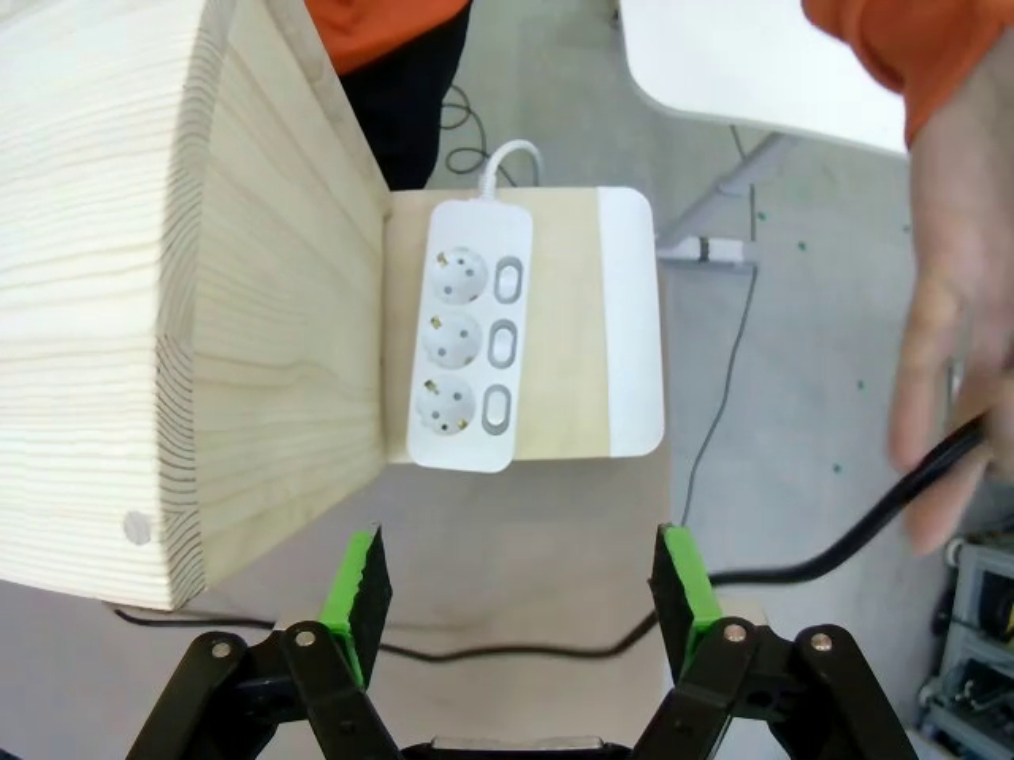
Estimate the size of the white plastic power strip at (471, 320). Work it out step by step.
Physical size ≈ 18.1 cm
Edge pixels: (458, 470), (483, 198)
Size in the image = √((483 - 458)² + (470 - 198)²) = 273 px
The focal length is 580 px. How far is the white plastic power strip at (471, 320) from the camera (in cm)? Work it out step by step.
Distance = focal length × physical size / size in the image = 580 × 18.1 / 273 = 38.5 cm
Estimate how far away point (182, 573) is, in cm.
11.7
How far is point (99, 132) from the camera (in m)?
0.11
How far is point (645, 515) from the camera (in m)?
0.46
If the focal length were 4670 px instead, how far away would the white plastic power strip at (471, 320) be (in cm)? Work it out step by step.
Distance = focal length × physical size / size in the image = 4670 × 18.1 / 273 = 309.6 cm
